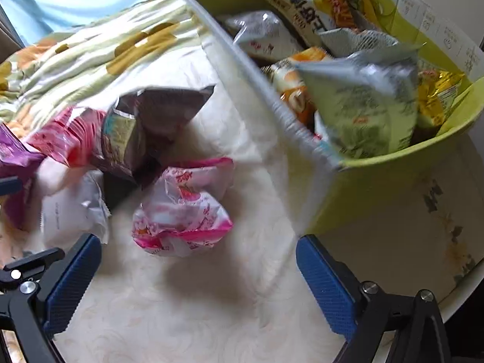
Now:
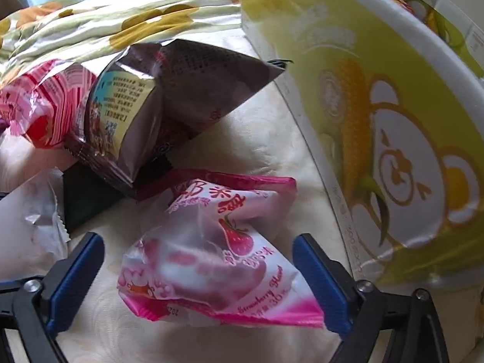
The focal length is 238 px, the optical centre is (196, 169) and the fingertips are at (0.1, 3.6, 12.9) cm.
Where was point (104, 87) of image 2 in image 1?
[109, 125]
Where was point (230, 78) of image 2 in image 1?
[180, 105]
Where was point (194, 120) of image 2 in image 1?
[166, 133]
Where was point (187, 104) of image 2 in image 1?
[159, 125]
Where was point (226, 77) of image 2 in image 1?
[178, 105]
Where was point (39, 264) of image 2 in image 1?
[91, 231]
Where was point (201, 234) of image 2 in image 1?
[167, 193]
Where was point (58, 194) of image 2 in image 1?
[101, 186]
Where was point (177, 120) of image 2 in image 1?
[157, 135]
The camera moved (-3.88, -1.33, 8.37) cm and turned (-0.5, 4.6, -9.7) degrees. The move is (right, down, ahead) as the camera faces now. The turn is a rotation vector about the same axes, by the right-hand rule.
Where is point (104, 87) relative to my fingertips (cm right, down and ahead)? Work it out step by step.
Match in image 1: (109, 125)
Lens distortion: too large to triangulate
Estimated depth ≈ 11.1 cm
Right of the camera ≈ -4.8 cm
Down from the camera ≈ -4.3 cm
From the fingertips = (right, down, depth) - fingertips = (-4.8, -4.3, 11.1) - (0.1, 3.6, 12.9) = (-4.9, -7.9, -1.8) cm
Between the fingers? no
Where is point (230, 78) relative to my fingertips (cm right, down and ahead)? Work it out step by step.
Match in image 1: (180, 105)
Lens distortion: small
Corrected for the turn = (180, 105) rotated by (0.5, -4.6, 9.7) degrees = (172, 99)
Disparity in x = 172 - 230 = -58 px
Pixels from centre = 172 - 196 = -24 px
Depth = (focal length × move right - pixels from centre × move ahead) / disparity = (238 × (-3.88) - (-24) × 8.37) / (-58) = (-923.44 - (-200.88)) / (-58) = -722.56 / (-58) = 12.5 cm
Right of the camera ≈ 1.9 cm
Down from the camera ≈ -5.1 cm
From the fingertips = (right, down, depth) - fingertips = (1.9, -5.1, 12.5) - (0.1, 3.6, 12.9) = (1.8, -8.7, -0.4) cm
Between the fingers? no
